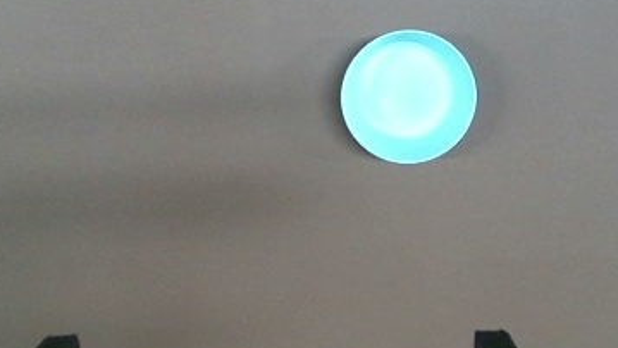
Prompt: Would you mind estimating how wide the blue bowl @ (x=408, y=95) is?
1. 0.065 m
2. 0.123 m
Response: 2

